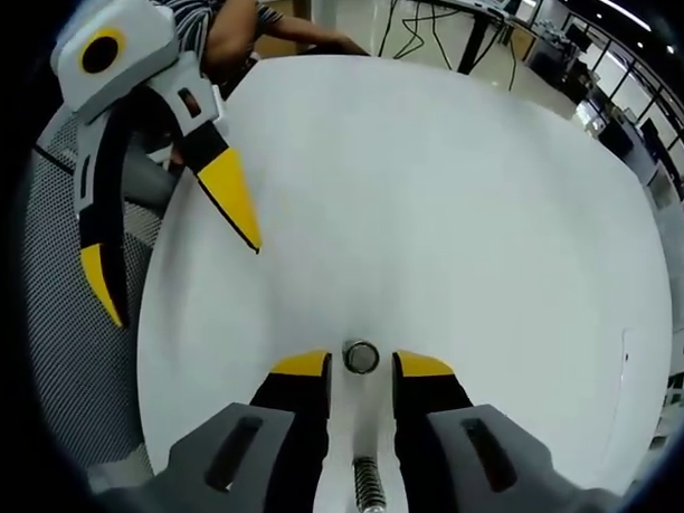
Find the distance between the spot at pixel column 437, row 188 and the camera. Roughly is fine.

roughly 19 cm

Need depth of the spot at pixel column 266, row 208 from the camera. Roughly is fine.

roughly 19 cm

Find the distance between the spot at pixel column 447, row 426 and the spot at pixel column 286, row 272. Roughly is fine.

roughly 14 cm

Estimate how far from the lens the spot at pixel column 286, row 272 is. Roughly is fine.

roughly 17 cm

